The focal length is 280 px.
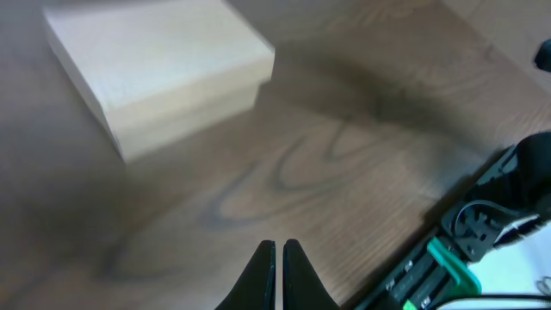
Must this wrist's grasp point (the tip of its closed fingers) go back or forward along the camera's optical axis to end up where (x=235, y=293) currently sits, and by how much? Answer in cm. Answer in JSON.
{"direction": "back", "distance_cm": 3.5}

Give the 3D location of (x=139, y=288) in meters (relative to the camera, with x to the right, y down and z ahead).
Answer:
(-0.134, 0.130, 0.270)

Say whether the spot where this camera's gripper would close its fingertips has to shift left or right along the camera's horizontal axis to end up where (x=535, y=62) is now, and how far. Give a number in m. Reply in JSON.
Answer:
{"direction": "right", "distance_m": 0.182}

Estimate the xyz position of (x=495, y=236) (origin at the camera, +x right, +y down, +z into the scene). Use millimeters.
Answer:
(305, 113, 387)

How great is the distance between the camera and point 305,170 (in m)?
0.39

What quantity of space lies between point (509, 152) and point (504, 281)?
232mm

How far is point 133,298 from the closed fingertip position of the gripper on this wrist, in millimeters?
241

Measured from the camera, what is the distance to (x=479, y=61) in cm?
69.5

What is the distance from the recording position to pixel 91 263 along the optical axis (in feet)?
0.89

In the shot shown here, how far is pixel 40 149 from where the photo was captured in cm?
30.9

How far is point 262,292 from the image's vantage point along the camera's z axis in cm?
6.1

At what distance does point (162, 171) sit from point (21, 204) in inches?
5.31

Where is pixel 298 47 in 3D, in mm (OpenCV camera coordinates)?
(39, -202, 522)

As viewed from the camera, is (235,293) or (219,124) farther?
(219,124)

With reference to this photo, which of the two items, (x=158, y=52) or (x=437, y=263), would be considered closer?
(x=158, y=52)

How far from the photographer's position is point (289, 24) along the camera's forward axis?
21.67 inches

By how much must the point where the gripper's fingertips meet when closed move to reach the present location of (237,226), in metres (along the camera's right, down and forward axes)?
(-0.046, 0.049, 0.231)

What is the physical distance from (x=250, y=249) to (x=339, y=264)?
11.0 centimetres

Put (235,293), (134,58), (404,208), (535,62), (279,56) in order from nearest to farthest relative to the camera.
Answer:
(235,293) → (535,62) → (134,58) → (404,208) → (279,56)

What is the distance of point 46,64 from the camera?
0.36m

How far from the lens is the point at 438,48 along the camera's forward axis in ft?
2.20

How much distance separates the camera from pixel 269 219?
0.34 m

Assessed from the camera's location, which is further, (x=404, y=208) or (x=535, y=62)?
(x=404, y=208)

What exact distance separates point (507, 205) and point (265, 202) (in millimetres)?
322

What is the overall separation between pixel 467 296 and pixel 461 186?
0.602 feet

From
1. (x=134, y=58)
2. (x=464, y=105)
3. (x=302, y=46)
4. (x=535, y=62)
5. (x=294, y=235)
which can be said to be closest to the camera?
(x=535, y=62)

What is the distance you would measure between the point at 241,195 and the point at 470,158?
42.8 centimetres
